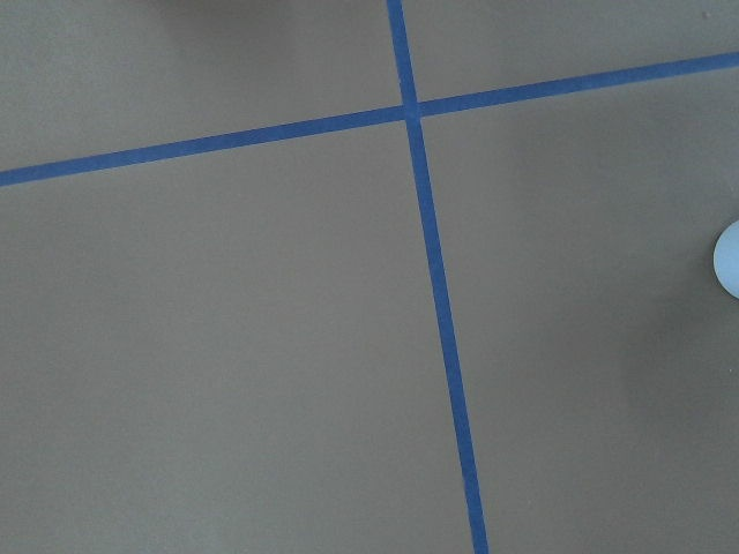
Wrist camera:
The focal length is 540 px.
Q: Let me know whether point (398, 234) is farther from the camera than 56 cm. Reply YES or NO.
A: NO
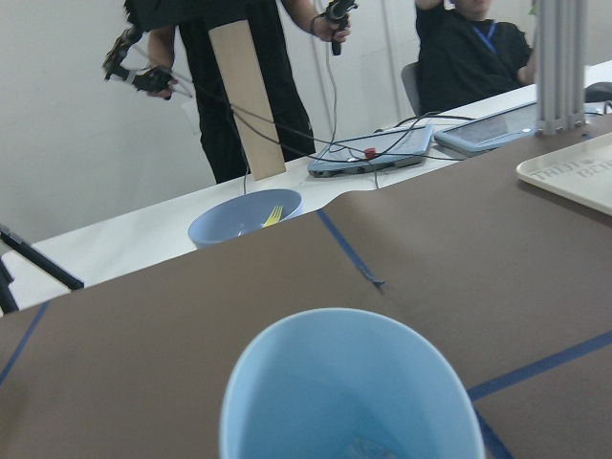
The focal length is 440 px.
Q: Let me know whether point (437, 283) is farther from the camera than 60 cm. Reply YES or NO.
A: NO
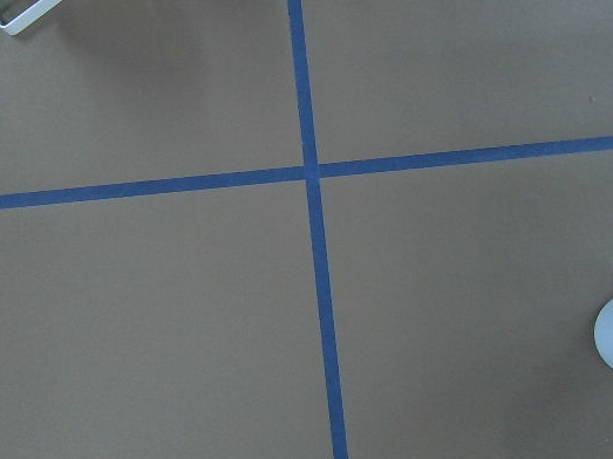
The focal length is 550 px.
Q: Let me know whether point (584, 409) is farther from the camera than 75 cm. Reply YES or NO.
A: NO
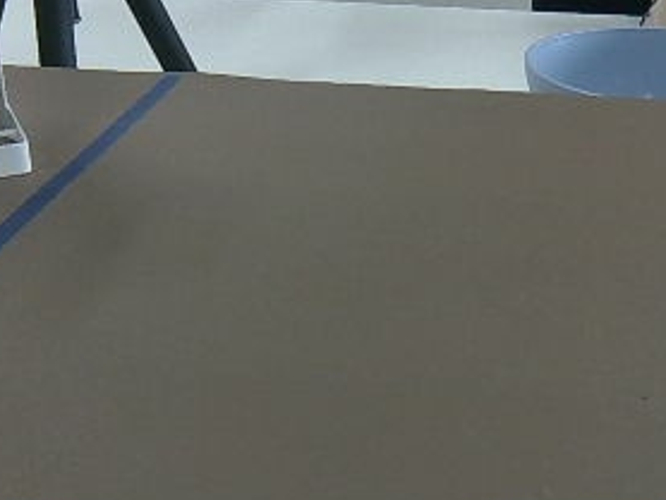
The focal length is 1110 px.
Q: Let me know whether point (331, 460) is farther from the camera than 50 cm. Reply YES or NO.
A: NO
